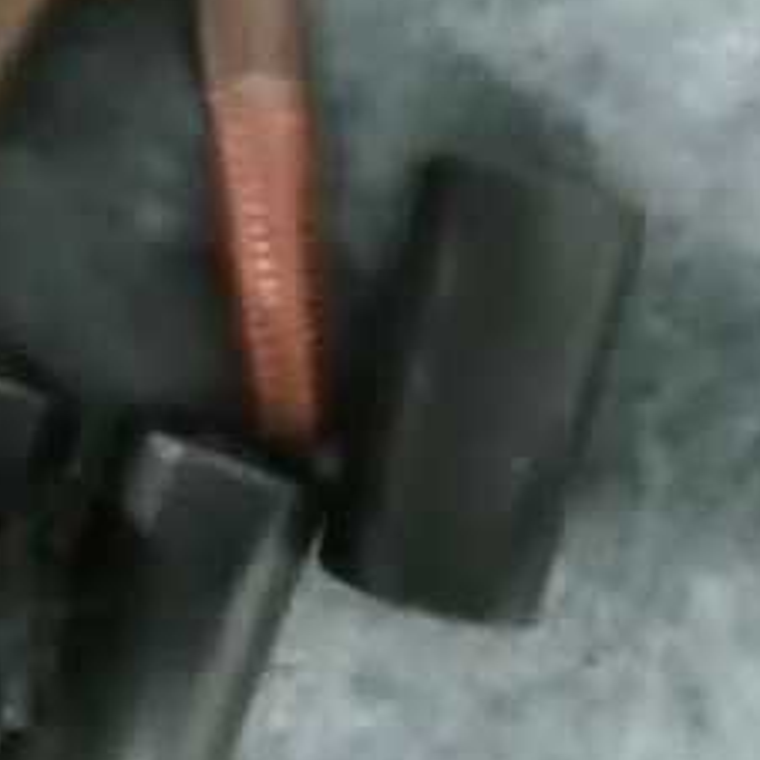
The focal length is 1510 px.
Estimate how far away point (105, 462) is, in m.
0.127
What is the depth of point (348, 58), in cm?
12.6
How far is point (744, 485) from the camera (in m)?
0.124
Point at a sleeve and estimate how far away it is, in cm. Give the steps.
Position in the image: (156, 660)
Endpoints: (67, 634), (249, 704)
Size in the image = √((249 - 67)² + (704 - 634)²) = 195 px
True size ≈ 1.5 cm
Depth = focal length × true size / size in the image = 1510 × 1.5 / 195 = 11.6 cm
